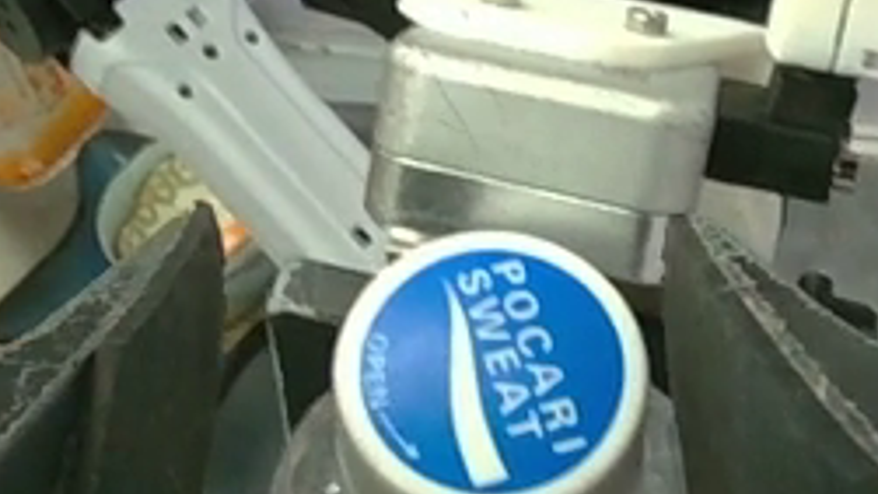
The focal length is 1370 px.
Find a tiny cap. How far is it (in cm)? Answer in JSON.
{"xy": [487, 383], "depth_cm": 12.2}
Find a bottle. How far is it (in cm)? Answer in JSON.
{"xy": [15, 120], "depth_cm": 79.0}
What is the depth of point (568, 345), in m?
0.124
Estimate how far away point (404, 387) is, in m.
0.123
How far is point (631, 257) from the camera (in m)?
0.168
